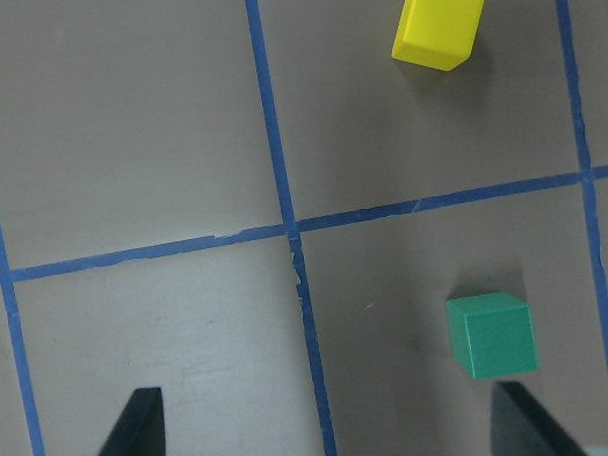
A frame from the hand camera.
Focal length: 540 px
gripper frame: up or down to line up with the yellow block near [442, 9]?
Up
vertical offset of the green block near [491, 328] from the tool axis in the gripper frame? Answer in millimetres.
57 mm down
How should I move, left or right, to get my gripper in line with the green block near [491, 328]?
Right
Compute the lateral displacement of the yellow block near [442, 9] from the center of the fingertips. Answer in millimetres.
99 mm to the right
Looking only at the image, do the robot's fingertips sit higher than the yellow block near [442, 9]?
No
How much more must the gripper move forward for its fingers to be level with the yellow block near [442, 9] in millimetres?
239 mm
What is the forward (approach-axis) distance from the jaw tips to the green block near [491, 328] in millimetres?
220 mm
